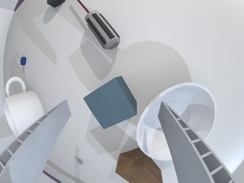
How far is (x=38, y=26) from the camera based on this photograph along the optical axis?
0.383 ft

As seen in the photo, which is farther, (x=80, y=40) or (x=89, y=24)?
(x=80, y=40)

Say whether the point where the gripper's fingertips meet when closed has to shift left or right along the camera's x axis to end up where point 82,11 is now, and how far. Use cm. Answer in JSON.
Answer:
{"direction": "left", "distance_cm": 5.2}

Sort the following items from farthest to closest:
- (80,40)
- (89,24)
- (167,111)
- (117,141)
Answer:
(117,141) > (80,40) > (89,24) > (167,111)

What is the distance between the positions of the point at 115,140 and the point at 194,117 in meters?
0.124

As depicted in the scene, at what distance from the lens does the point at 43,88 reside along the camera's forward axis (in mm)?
140

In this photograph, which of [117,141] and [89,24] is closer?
[89,24]

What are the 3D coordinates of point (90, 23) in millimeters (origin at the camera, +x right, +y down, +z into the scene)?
(-36, -78, 86)

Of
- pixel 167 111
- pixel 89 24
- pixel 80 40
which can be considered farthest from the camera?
pixel 80 40

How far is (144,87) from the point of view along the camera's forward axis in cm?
11.3

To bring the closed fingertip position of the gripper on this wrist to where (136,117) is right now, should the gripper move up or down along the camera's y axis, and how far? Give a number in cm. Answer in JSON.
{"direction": "down", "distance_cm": 1.8}

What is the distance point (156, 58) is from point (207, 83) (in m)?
0.087

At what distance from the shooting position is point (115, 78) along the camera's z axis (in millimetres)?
79

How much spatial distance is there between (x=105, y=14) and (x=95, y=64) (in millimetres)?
74

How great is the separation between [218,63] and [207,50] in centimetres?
2.9

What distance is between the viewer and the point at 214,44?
83mm

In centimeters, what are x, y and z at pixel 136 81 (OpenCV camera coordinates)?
(1.7, -1.2, 11.3)

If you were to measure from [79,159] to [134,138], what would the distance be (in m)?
0.144

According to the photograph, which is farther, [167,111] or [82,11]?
[82,11]

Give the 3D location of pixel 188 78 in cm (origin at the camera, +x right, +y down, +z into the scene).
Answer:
(8.5, -1.7, 10.2)

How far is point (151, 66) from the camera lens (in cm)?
10.7

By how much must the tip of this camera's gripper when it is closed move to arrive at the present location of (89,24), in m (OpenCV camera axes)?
(-0.031, -0.096, 0.009)

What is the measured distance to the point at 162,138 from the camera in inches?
4.52

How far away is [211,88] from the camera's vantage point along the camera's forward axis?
3.83 inches

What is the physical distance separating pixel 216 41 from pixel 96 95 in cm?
18.9

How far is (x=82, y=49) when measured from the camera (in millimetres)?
115

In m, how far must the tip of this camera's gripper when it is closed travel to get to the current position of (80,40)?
0.106
